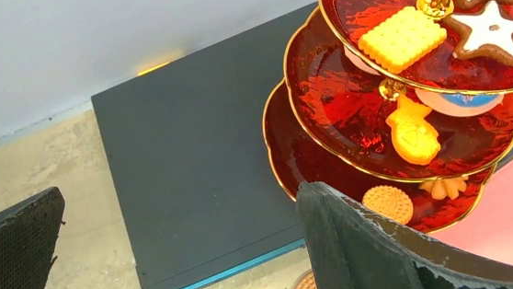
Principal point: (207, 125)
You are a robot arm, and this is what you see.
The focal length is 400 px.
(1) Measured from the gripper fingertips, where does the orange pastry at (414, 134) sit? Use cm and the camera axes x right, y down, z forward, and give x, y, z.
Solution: (17.6, -1.7, 17.1)
